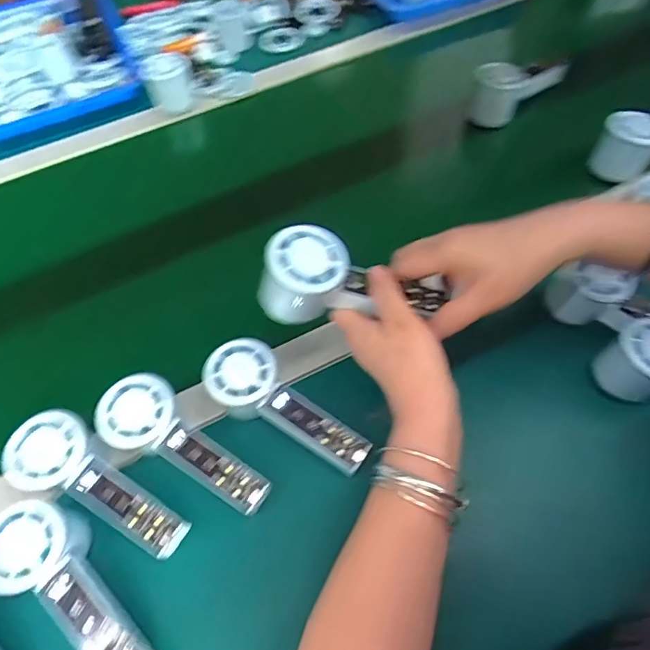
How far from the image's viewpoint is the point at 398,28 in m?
0.802

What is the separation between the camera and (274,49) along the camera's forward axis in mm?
737

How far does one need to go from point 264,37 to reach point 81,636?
0.769 meters

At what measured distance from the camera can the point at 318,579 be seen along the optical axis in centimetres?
40.1

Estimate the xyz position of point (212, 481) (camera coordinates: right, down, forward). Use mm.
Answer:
(-90, 125, 387)

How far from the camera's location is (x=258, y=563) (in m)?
0.403

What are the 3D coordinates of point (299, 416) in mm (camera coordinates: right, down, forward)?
(-22, 77, 406)

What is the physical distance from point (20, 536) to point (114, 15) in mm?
821

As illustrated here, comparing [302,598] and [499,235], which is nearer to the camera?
[499,235]

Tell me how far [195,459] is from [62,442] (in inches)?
4.09

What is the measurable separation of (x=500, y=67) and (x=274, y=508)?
0.582m

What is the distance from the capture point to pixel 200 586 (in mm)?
388

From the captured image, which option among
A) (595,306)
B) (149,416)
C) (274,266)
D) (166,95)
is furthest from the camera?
(166,95)

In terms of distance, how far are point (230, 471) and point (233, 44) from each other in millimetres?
659

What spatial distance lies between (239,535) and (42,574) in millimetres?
143

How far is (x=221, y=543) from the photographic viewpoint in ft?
1.326

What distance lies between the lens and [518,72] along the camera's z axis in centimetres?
61.9

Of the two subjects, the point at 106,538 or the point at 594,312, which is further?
the point at 594,312

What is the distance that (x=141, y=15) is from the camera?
80.1 cm

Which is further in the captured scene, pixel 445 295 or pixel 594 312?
pixel 594 312

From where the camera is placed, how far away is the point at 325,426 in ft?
1.326

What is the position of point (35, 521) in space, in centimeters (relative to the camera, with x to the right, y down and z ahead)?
(-21.0, 14.3, 35.2)

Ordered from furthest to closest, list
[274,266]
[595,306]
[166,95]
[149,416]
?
[166,95]
[595,306]
[149,416]
[274,266]
